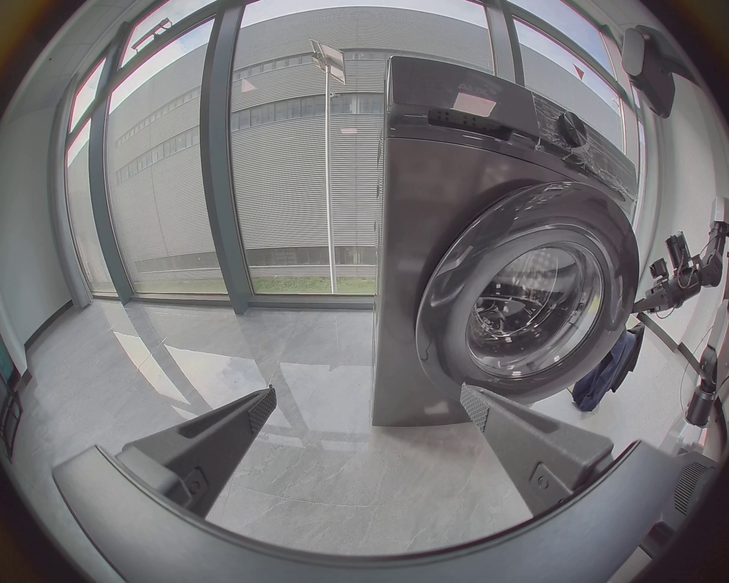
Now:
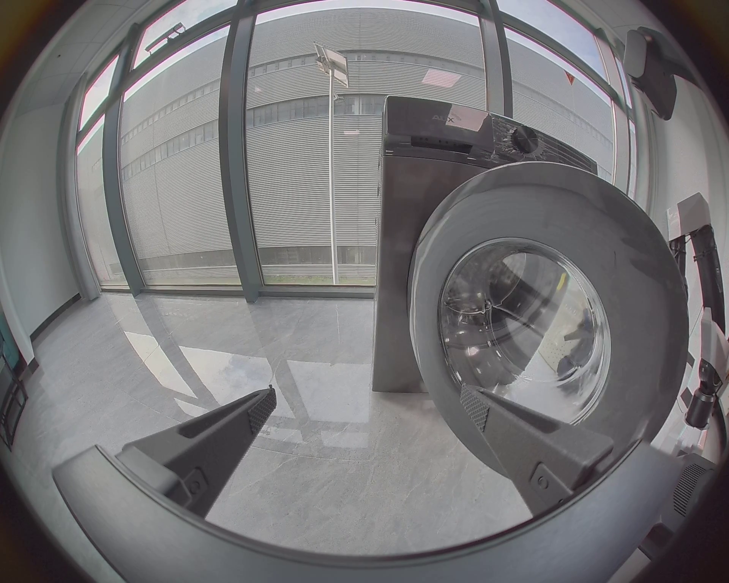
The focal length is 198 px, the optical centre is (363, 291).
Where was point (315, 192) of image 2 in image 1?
[312, 192]
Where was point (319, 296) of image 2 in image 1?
[313, 307]
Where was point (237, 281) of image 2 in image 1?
[225, 291]
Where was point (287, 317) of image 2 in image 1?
[278, 331]
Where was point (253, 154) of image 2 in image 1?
[239, 152]
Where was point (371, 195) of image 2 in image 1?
[371, 195]
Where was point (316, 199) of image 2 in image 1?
[312, 200]
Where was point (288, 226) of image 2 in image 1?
[278, 230]
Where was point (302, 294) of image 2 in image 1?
[295, 305]
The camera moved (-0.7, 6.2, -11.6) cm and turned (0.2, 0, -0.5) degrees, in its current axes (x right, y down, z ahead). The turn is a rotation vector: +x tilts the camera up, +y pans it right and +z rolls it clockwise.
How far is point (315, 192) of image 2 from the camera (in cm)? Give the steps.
Same point in image 1: (312, 192)
Lens distortion: too large to triangulate
Depth by eye ≈ 103.3 cm
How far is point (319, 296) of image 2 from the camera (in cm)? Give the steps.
Same point in image 1: (313, 307)
Lens distortion: small
Corrected for the turn = (313, 307) rotated by (-0.2, 0, 0.5) degrees = (313, 307)
Disparity in y = 307 - 296 = 11 px
Pixels from centre = 307 - 291 = 16 px
Depth = (focal length × move down - pixels from centre × move ahead) / disparity = (198 × 6.2 - 16 × (-11.6)) / 11 = (1227.6 - (-185.6)) / 11 = 1413.2 / 11 = 128.5 cm
